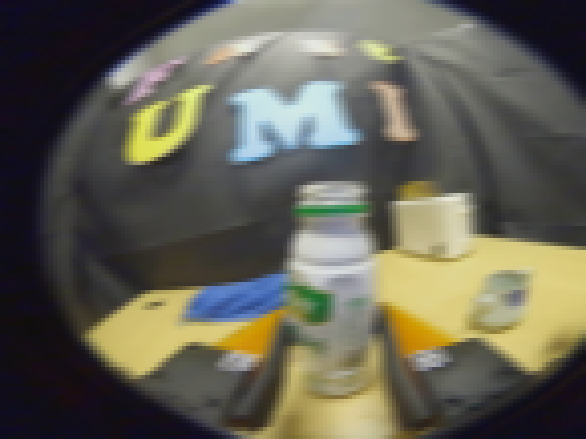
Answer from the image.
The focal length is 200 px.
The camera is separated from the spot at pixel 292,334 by 4.2 inches.
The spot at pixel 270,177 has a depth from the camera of 21.0 inches.
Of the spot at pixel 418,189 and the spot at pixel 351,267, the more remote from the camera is the spot at pixel 418,189.
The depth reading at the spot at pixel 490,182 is 18.7 inches.
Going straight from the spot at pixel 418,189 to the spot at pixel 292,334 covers 19.8 inches.
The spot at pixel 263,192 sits 21.1 inches from the camera.
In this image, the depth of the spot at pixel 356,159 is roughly 21.7 inches.
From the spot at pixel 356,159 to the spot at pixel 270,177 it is 10.3 inches.
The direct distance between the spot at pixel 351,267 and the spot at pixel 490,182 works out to 34.4 inches.
